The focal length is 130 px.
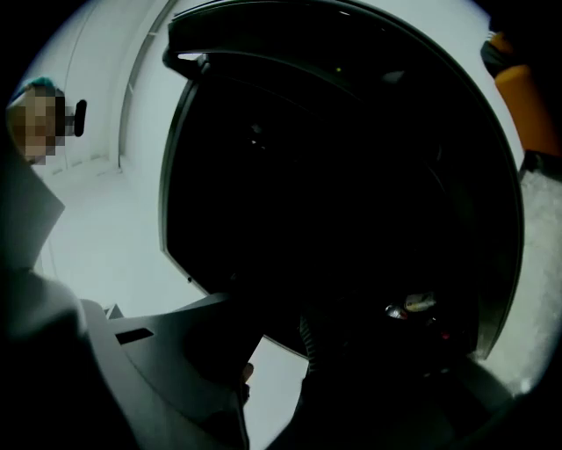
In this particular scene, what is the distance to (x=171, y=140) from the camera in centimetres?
11.5

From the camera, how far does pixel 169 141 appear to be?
0.12 metres
